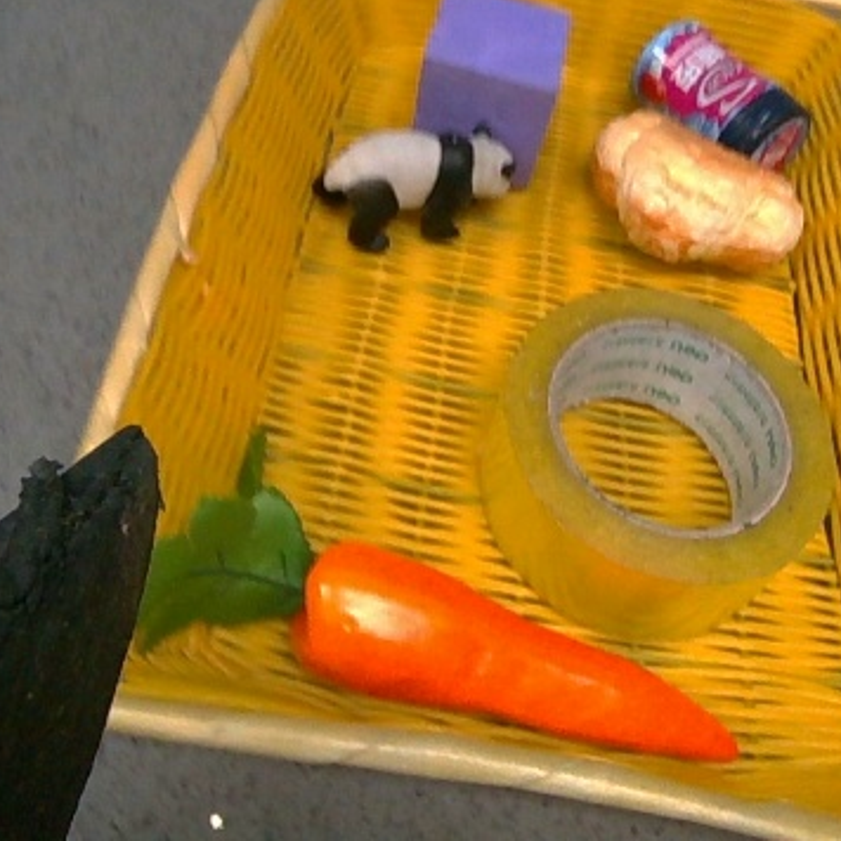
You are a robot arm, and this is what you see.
(1) Shifting the purple block at (492, 62) which way, right or left in the camera view, would widen the horizontal gap between it and the tape?
Solution: left
(2) To centre the tape, which direction would be counterproductive to pan, left or right?
Solution: left
